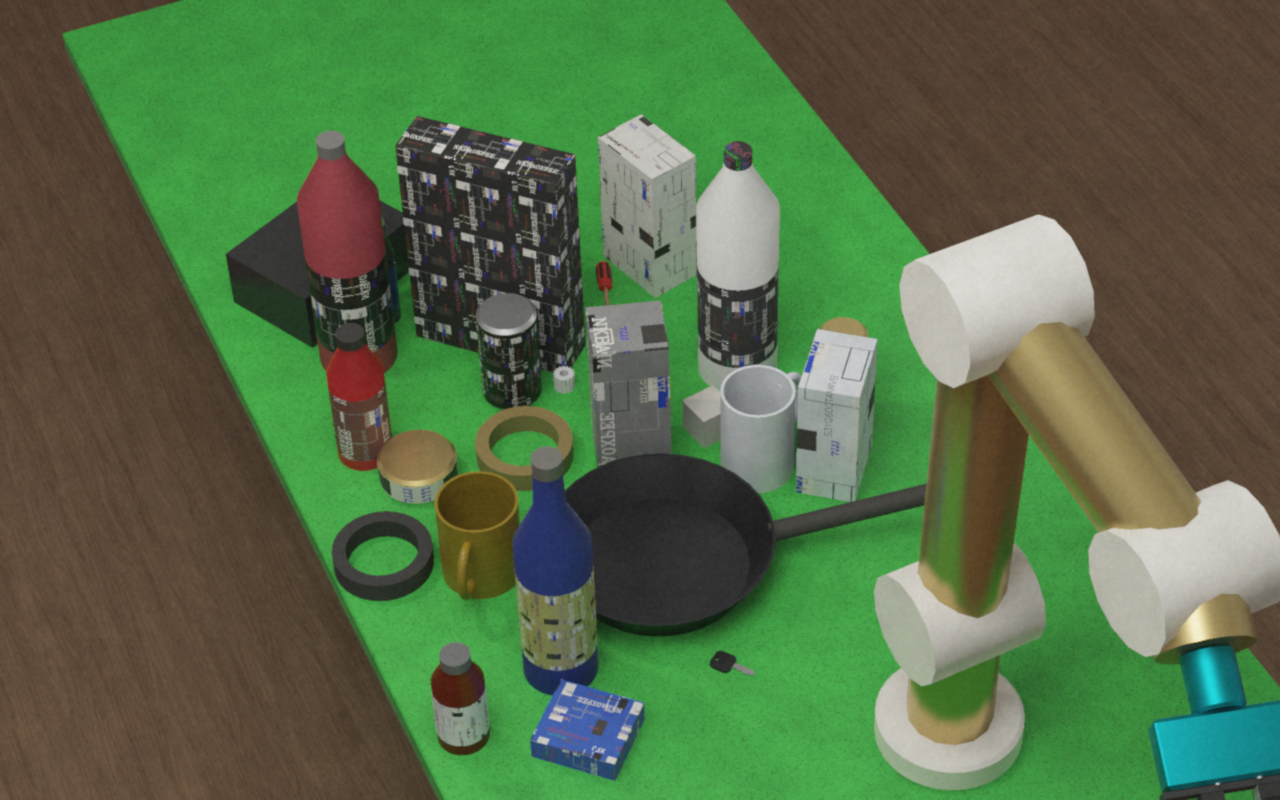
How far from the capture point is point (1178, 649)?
2177 millimetres

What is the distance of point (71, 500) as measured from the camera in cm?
403.6

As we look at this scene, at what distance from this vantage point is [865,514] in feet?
9.110

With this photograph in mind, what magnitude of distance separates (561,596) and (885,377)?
58.3 centimetres

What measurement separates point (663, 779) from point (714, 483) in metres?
0.372

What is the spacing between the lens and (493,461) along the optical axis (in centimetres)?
288.7

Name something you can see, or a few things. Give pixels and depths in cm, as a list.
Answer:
- bottle (737, 269): 285.6 cm

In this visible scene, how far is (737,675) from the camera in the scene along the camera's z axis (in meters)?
2.699

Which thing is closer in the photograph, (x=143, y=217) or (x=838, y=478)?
(x=838, y=478)

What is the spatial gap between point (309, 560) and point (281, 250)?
3.181ft

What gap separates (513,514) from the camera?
2.725 m

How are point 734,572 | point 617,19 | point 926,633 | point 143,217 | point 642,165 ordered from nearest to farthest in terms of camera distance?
1. point 926,633
2. point 734,572
3. point 642,165
4. point 617,19
5. point 143,217

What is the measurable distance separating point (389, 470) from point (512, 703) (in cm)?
32.4

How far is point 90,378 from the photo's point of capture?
4.223 m

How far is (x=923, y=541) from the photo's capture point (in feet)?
7.972

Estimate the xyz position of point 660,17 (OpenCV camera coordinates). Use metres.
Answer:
(0.026, -0.494, 3.483)

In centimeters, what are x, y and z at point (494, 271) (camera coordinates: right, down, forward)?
(-15.8, -14.0, 294.0)

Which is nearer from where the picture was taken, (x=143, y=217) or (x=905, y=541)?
(x=905, y=541)
